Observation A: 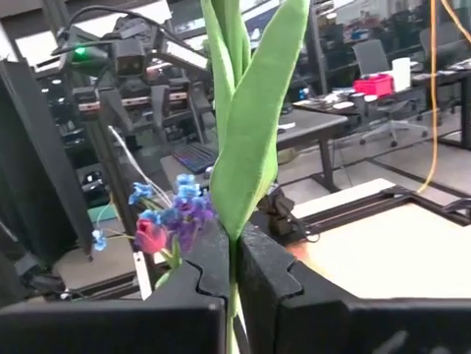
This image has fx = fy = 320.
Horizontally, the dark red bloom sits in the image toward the left.
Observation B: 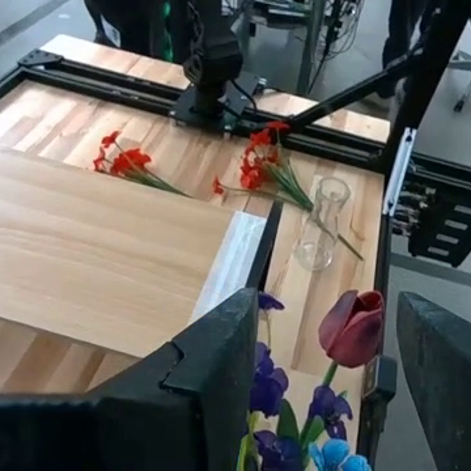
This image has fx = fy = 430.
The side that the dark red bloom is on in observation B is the right.
